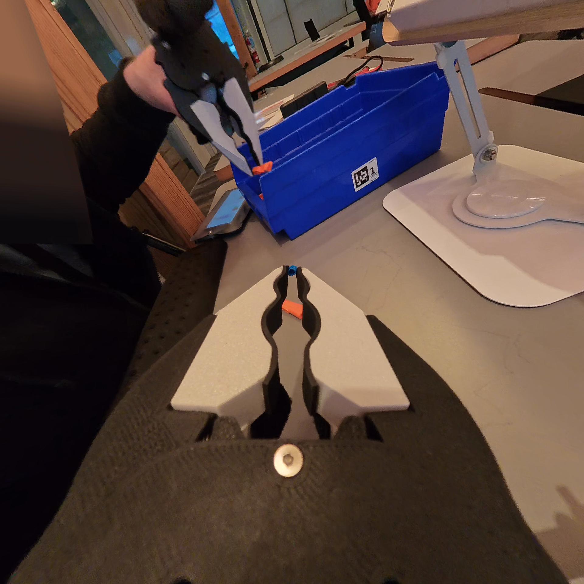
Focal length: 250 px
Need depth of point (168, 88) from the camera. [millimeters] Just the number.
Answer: 275
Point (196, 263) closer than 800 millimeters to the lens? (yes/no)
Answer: yes
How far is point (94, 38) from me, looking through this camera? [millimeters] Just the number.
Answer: 2993
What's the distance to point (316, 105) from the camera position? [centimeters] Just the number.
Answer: 44.4
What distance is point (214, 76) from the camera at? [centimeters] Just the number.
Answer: 28.5
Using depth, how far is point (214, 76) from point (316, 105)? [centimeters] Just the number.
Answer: 22.5
